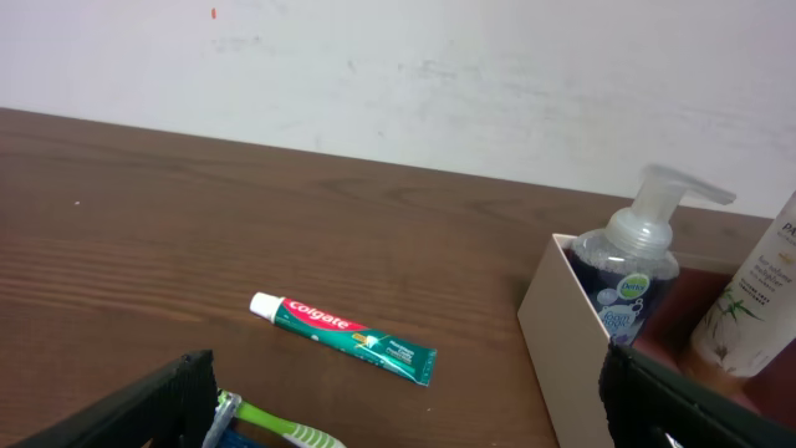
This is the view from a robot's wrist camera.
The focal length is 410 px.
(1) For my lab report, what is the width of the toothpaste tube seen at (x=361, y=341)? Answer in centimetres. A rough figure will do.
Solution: approx. 2 centimetres
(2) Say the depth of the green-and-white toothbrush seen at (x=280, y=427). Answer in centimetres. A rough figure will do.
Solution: approx. 24 centimetres
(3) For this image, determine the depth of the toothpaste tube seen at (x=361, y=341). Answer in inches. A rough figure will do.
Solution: approx. 12 inches
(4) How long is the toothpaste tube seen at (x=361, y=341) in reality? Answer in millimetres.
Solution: approx. 145 millimetres
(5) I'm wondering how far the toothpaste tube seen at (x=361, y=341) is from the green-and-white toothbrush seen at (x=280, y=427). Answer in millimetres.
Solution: approx. 80 millimetres
